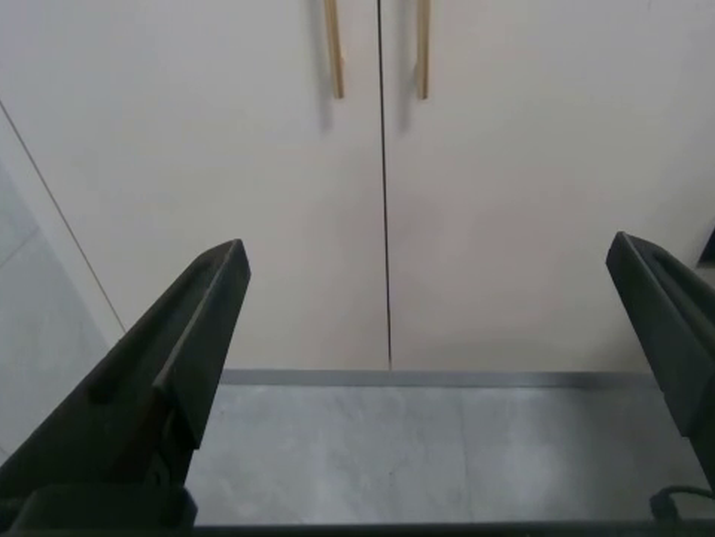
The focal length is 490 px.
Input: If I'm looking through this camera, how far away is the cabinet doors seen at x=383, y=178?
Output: The depth is 50.3 cm.
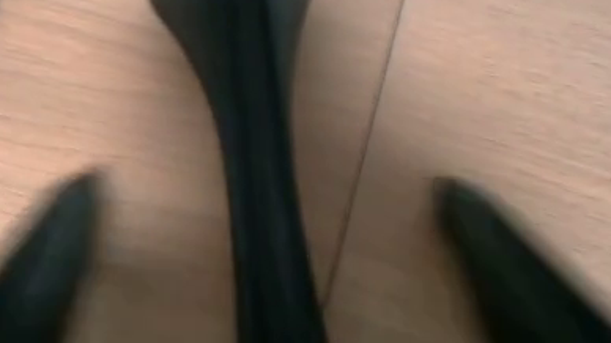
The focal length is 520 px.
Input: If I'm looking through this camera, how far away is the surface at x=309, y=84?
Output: The depth is 13.9 cm.
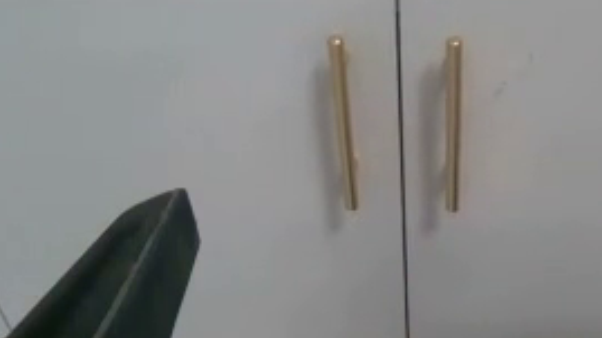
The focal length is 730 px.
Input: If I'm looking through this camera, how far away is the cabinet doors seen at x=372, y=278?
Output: The depth is 60.2 cm.
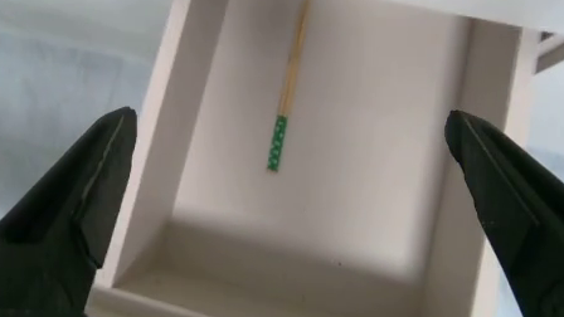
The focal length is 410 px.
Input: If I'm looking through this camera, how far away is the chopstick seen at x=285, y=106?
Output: The depth is 51.2 cm.
